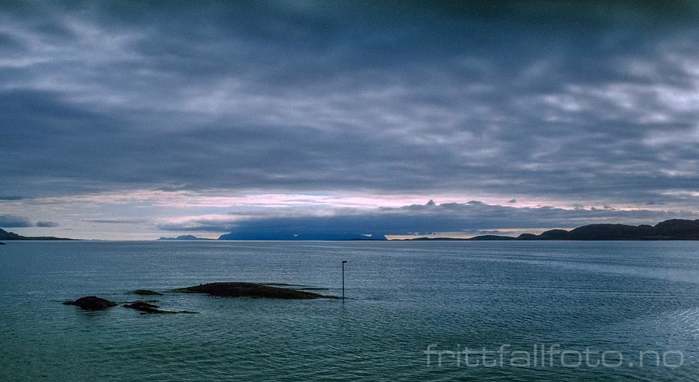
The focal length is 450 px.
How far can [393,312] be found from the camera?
2552 inches

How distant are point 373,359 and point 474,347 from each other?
1141 centimetres

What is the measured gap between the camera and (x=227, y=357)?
137 feet

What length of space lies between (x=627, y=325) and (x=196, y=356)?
51560 mm

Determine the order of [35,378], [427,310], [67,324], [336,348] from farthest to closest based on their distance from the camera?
[427,310]
[67,324]
[336,348]
[35,378]

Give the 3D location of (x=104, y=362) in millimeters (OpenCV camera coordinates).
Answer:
(-21894, 15373, 40000)

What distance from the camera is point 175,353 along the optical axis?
42562 mm

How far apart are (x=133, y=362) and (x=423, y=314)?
3768 cm

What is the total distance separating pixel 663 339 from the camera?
4931cm

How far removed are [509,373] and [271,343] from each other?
76.9 feet

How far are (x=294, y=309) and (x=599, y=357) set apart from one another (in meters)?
39.8

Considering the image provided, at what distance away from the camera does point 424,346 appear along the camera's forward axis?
45.7 m

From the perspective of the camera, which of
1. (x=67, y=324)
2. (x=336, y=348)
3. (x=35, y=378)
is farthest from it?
(x=67, y=324)

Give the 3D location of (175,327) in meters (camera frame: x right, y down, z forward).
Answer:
(-20.48, 16.14, 52.72)

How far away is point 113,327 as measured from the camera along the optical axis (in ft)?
173

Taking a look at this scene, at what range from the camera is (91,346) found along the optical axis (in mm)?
44812

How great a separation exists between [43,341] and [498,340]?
159 feet

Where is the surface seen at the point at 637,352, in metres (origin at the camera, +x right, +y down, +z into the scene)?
(28.32, 15.96, 44.03)

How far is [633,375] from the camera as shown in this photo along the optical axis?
37.6m

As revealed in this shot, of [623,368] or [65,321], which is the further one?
[65,321]

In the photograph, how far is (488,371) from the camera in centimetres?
3838

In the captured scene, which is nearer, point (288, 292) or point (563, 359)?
point (563, 359)

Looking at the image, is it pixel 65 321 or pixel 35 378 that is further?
pixel 65 321
